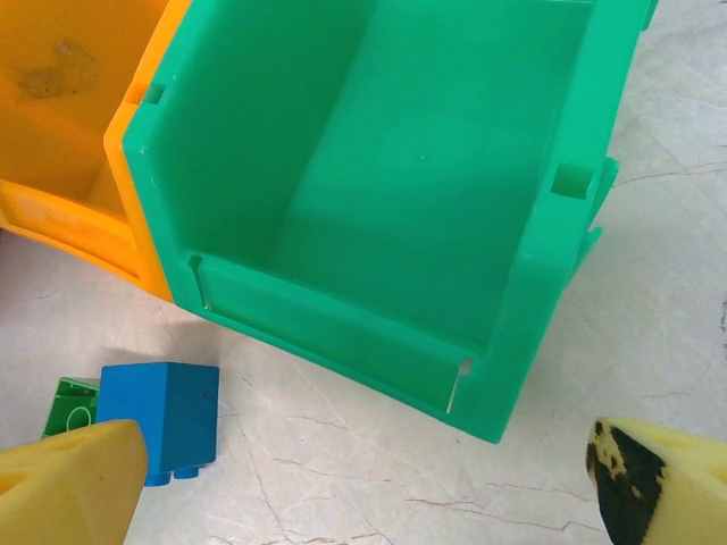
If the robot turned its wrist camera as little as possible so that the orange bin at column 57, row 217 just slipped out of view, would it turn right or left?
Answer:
right
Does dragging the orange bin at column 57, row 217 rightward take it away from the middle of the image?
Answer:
no
